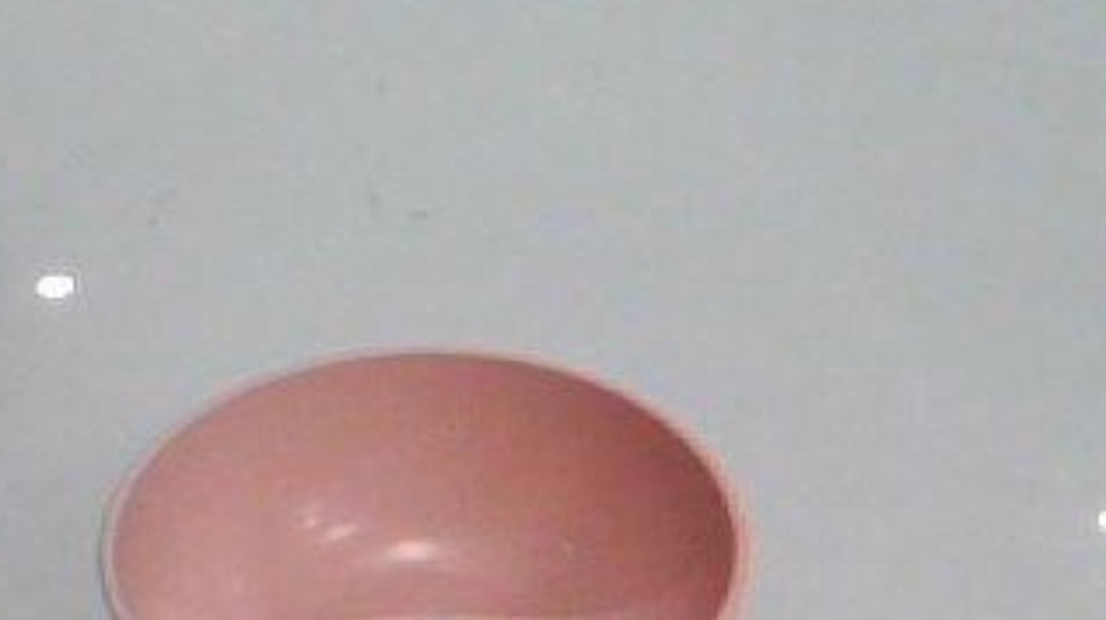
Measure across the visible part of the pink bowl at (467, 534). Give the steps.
Actual span ≈ 13.3 cm
Opposite edges: (103, 559), (743, 567)
Apparent span = √((743 − 103)² + (567 − 559)²) = 640 px
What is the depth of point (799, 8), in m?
0.76
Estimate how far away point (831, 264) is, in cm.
57.2
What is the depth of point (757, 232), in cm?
59.0
